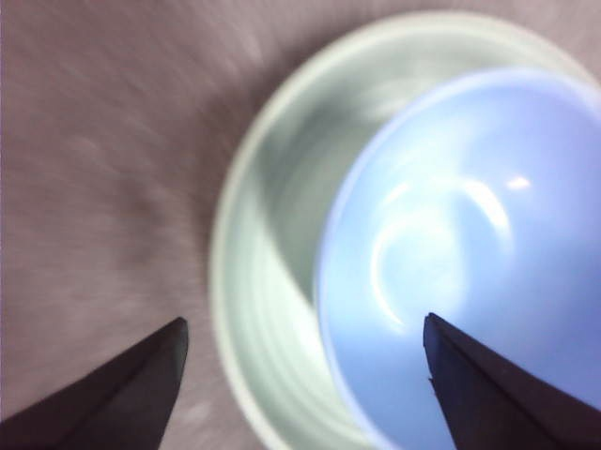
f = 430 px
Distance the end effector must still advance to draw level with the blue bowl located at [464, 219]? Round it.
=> about 8 centimeters
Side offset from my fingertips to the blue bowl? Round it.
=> right 7 centimeters
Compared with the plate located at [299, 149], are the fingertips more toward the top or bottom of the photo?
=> bottom
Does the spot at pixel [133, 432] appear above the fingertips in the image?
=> no
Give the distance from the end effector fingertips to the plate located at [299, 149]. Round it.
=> about 8 centimeters
